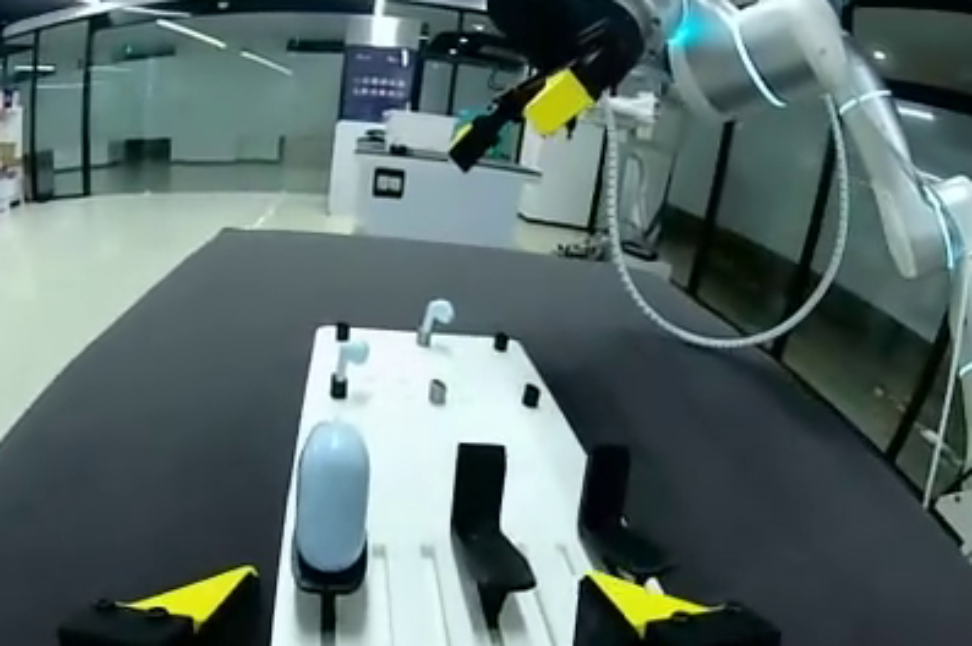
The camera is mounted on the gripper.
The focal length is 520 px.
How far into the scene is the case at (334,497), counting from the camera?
16.1 cm
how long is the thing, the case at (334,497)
5.8 cm
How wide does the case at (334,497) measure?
2.3 cm
